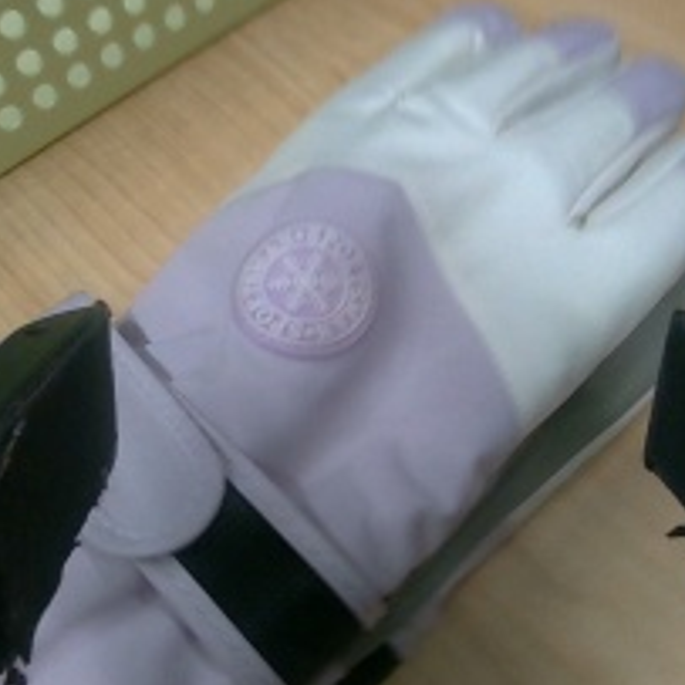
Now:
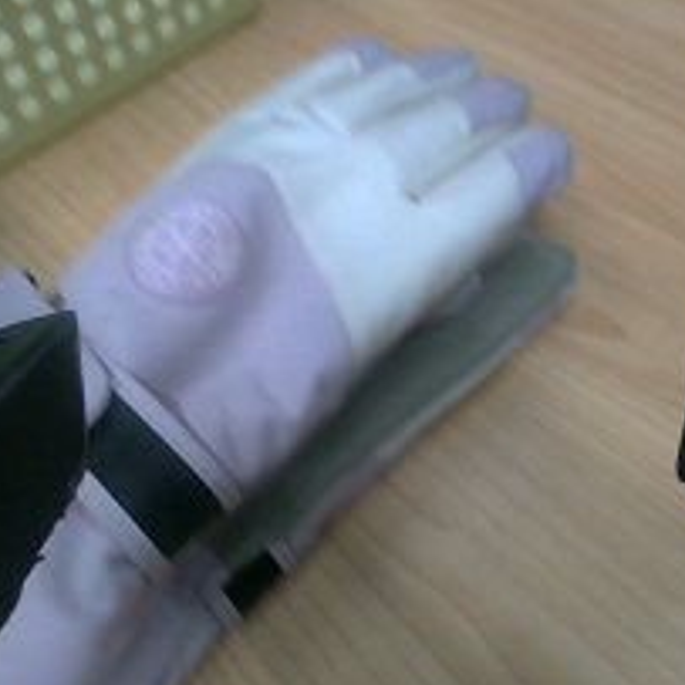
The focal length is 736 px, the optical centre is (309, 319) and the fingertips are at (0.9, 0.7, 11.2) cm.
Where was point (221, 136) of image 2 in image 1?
[325, 130]
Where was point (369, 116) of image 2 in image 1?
[511, 110]
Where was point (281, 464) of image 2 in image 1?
[426, 562]
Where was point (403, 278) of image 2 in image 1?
[573, 327]
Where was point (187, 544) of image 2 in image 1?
[320, 677]
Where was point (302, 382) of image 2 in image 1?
[458, 465]
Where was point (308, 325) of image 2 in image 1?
[460, 387]
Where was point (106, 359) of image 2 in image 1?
[215, 435]
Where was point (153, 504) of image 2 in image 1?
[281, 633]
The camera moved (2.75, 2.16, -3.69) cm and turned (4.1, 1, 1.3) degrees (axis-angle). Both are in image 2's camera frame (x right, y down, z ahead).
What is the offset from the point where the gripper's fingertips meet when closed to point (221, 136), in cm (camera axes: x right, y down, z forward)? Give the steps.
Same point in image 1: (325, 130)
Lens distortion: small
With the camera's turn undone = (325, 130) rotated by (-4.1, -1, -1.3) degrees = (308, 185)
Shift in x = 308 - 221 = 87 px
Pixels from centre = 308 - 309 = -1 px
Depth = (focal length * move right - pixels from centre * move ahead) / shift = (736 * 2.75 - (-1) * (-3.69)) / 87 = (2024 - 3.69) / 87 = 2020.31 / 87 = 23.2 cm
Right of the camera = (x - centre x) * depth / focal length = (221 - 309) * 23.2 / 736 = -2.8 cm
Down from the camera = (y - centre y) * depth / focal length = (136 - 319) * 23.2 / 736 = -5.8 cm
From the fingertips = (right, down, depth) - fingertips = (-2.8, -5.8, 23.2) - (0.9, 0.7, 11.2) = (-3.7, -6.5, 12.0) cm
Would closing now pinch that exact spot? no
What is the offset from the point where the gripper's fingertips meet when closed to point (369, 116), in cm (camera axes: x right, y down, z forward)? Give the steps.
Same point in image 1: (511, 110)
Lens distortion: small
With the camera's turn undone = (511, 110) rotated by (-4.1, -1, -1.3) degrees = (490, 162)
Shift in x = 490 - 369 = 121 px
Pixels from centre = 490 - 309 = 181 px
Depth = (focal length * move right - pixels from centre * move ahead) / shift = (736 * 2.75 - 181 * (-3.69)) / 121 = (2024 - (-667.89)) / 121 = 2691.89 / 121 = 22.2 cm
Right of the camera = (x - centre x) * depth / focal length = (369 - 309) * 22.2 / 736 = 1.8 cm
Down from the camera = (y - centre y) * depth / focal length = (116 - 319) * 22.2 / 736 = -6.1 cm
From the fingertips = (right, down, depth) - fingertips = (1.8, -6.1, 22.2) - (0.9, 0.7, 11.2) = (0.9, -6.8, 11.0) cm
Would closing now pinch that exact spot? no
